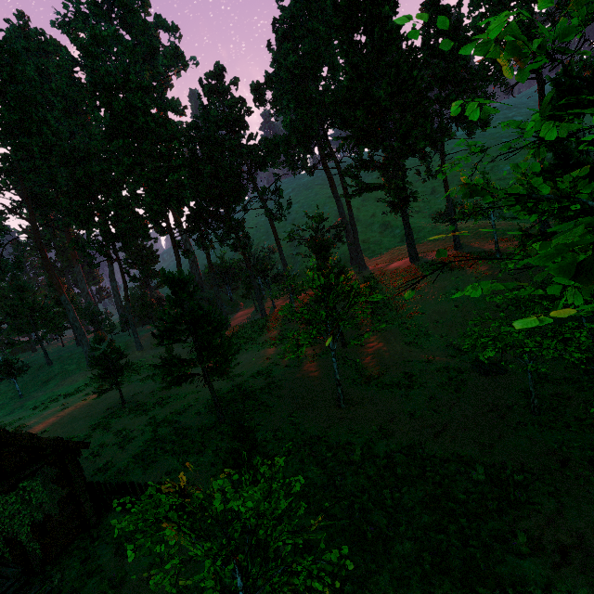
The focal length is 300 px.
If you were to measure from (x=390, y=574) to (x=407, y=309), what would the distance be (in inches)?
773

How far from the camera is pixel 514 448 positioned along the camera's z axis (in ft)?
37.2

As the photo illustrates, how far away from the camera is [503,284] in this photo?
4.73m

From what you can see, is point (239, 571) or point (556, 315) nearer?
point (556, 315)

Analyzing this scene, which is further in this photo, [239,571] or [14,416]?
[14,416]

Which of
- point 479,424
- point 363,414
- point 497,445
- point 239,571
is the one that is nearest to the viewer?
point 239,571

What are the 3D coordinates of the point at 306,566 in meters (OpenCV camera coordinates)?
(0.16, 4.37, 4.81)

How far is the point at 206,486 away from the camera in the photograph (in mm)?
12578

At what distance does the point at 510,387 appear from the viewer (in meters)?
14.8

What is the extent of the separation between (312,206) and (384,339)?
54.6m

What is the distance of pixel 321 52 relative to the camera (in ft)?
123

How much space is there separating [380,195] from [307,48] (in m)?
35.4

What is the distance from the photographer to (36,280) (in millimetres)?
70312

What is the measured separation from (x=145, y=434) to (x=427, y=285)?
24484mm

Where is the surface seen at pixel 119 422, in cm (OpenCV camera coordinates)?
(-1263, 894, 2111)

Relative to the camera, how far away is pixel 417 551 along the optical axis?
27.0 ft

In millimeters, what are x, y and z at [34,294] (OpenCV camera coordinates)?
(-47286, -418, 53562)

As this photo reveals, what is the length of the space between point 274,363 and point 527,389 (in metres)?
16.0

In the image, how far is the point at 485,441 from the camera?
12.1 m

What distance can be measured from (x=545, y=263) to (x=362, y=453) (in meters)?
11.9

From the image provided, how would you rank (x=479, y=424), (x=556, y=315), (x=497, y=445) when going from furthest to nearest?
(x=479, y=424) > (x=497, y=445) > (x=556, y=315)

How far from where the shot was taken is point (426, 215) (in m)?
50.8
